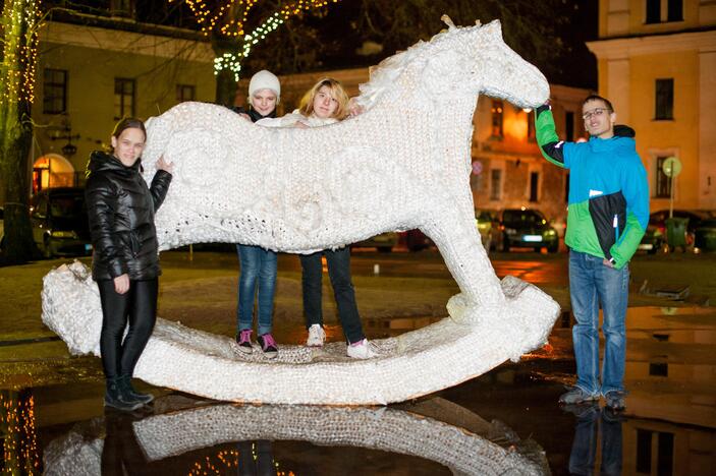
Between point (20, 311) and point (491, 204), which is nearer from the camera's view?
point (20, 311)

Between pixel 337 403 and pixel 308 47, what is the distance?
759 inches

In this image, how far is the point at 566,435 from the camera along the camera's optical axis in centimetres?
494

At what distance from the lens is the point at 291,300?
36.7 feet

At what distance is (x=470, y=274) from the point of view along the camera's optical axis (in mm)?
5648

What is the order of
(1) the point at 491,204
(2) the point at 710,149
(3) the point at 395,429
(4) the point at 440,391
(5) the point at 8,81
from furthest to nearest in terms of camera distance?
1. (1) the point at 491,204
2. (2) the point at 710,149
3. (5) the point at 8,81
4. (4) the point at 440,391
5. (3) the point at 395,429

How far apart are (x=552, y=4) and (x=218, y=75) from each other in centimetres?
872

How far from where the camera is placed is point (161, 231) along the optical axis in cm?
578

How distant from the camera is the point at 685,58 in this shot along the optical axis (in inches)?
1458

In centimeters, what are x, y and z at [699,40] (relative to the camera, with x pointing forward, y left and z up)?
(3644, -1347, 782)

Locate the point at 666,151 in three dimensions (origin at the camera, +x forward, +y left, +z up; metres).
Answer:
(37.47, -12.53, 3.54)

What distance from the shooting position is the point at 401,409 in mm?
5496

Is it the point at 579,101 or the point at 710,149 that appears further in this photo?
the point at 579,101

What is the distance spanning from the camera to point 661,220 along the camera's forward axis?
29906mm

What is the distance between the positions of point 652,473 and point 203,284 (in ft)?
26.8

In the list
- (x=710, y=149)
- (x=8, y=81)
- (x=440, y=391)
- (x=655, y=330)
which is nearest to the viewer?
(x=440, y=391)

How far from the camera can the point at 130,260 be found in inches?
218

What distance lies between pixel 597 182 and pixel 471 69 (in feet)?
3.55

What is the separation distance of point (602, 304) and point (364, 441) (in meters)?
2.00

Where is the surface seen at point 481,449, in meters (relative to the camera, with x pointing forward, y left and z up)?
(4.68, -0.62, -1.07)

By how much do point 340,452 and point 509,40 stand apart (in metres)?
15.3

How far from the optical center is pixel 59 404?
5.73 metres

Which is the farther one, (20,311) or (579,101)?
(579,101)
